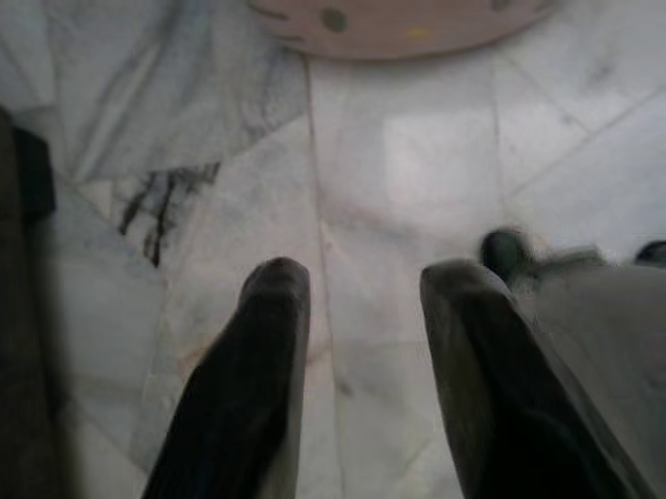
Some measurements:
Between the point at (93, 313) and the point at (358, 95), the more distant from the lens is the point at (93, 313).
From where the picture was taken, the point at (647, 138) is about 559 mm away.
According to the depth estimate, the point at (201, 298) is 666 mm from the camera.
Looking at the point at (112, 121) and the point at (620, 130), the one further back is the point at (112, 121).
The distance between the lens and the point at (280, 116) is 629 mm.
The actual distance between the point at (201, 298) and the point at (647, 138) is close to 679 mm.
